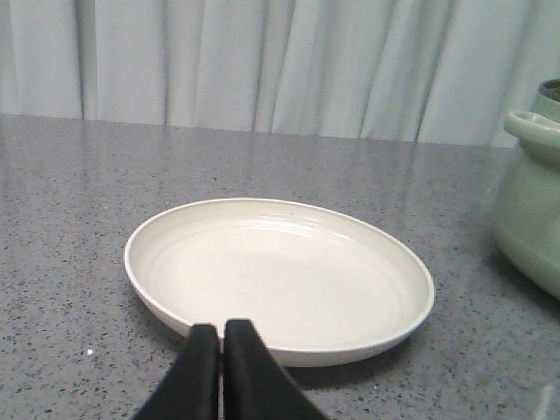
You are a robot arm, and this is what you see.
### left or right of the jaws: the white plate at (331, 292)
That's right.

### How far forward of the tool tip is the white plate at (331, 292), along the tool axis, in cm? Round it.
20 cm or so.

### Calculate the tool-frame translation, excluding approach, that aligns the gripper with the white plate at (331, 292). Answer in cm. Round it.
Move the gripper 8 cm right and 9 cm down.

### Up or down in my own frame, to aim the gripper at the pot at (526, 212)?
To aim directly at the pot at (526, 212), the end effector must shift, in its own frame, down.

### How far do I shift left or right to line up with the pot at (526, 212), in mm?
From here, 211 mm right.

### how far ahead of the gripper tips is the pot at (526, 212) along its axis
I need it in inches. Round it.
Roughly 9 in ahead of the tips.

